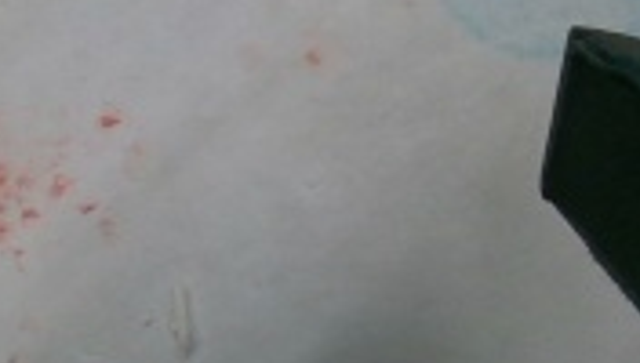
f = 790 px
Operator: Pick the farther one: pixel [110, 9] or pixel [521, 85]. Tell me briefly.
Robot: That would be pixel [110, 9].
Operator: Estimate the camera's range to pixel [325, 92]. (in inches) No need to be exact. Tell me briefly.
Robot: Depth: 6 inches.
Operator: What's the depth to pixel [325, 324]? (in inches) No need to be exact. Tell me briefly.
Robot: About 5 inches.
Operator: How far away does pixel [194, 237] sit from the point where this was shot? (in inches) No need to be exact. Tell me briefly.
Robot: Somewhere near 6 inches.
